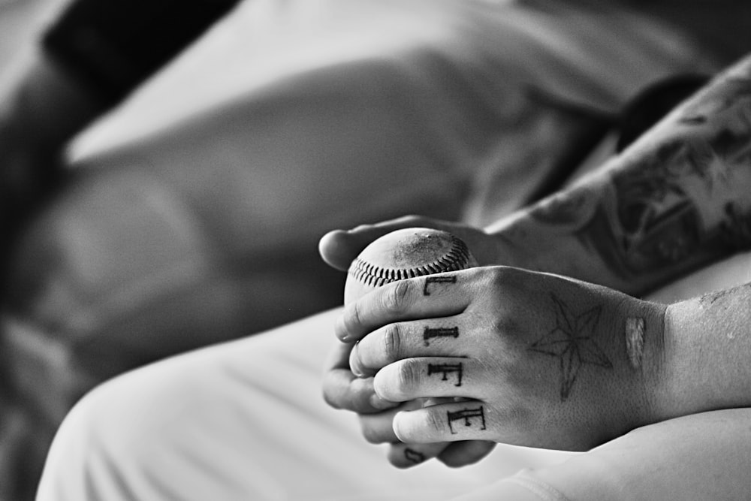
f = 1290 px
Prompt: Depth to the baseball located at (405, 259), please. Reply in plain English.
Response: Somewhere near 0.74 metres.

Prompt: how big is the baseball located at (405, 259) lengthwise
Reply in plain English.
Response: I'd guess 0.07 metres.

